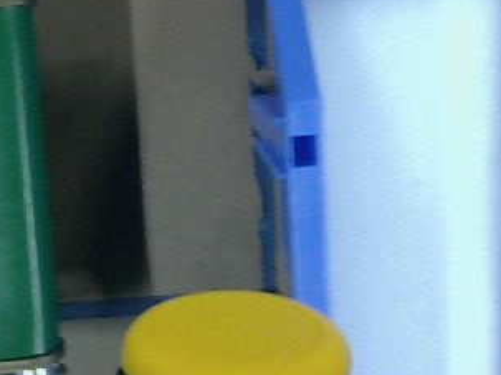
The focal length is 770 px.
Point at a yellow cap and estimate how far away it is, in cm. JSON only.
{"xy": [237, 360], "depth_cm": 13.7}
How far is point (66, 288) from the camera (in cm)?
40.1
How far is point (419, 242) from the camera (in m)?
0.363
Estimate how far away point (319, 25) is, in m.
0.348
